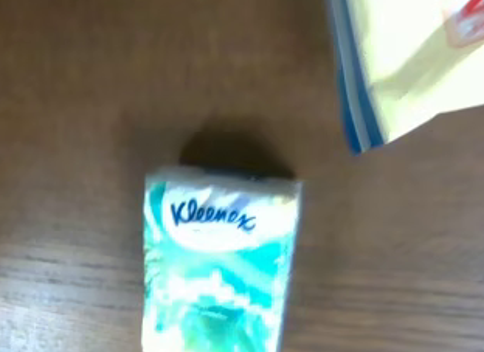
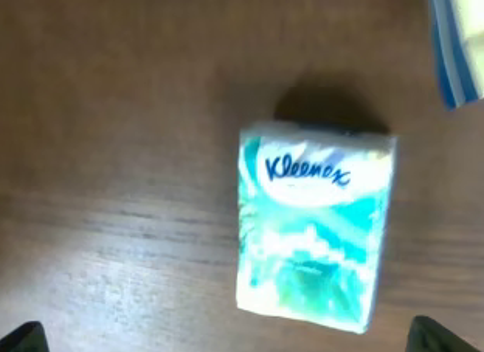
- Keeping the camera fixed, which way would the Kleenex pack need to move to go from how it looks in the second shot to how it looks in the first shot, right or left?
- left
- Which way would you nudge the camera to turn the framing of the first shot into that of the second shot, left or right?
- left
